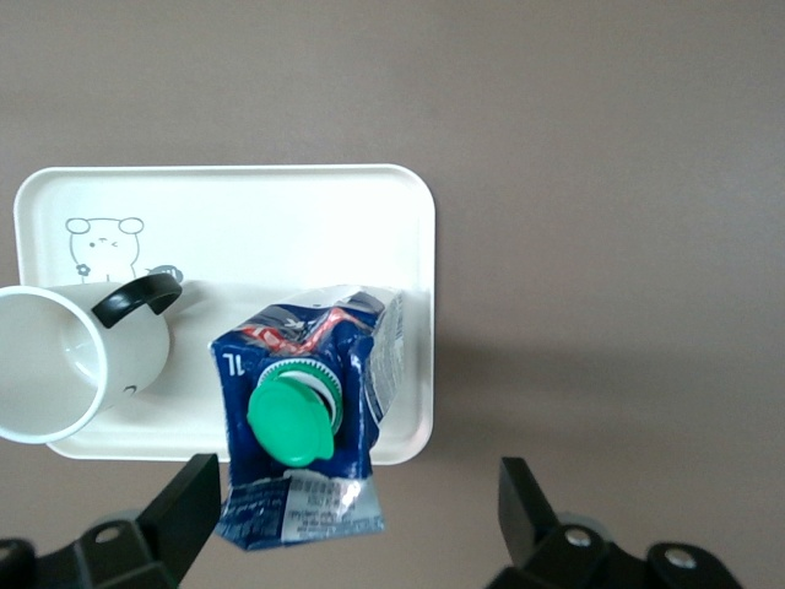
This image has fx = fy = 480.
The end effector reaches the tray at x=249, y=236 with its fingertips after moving 10 centimeters to the left, 8 centimeters up and 20 centimeters forward.
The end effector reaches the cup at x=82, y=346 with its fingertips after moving 22 centimeters to the left, 0 centimeters up and 18 centimeters forward.
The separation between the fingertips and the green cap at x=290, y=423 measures 3 centimeters.
